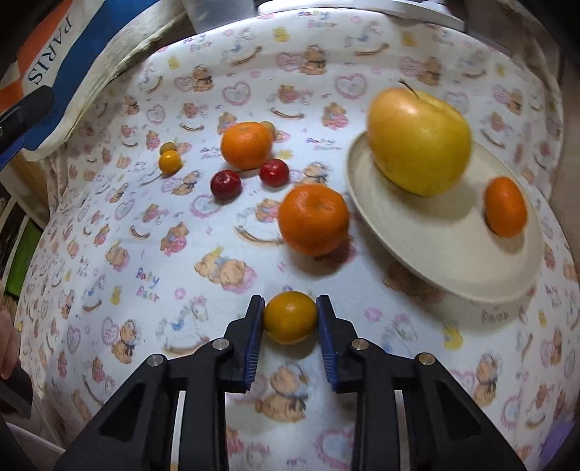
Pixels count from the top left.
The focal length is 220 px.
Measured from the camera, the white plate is 5.3 inches away.
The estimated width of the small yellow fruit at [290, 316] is 1.1 inches.
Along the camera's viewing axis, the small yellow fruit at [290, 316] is 4.0 inches out.
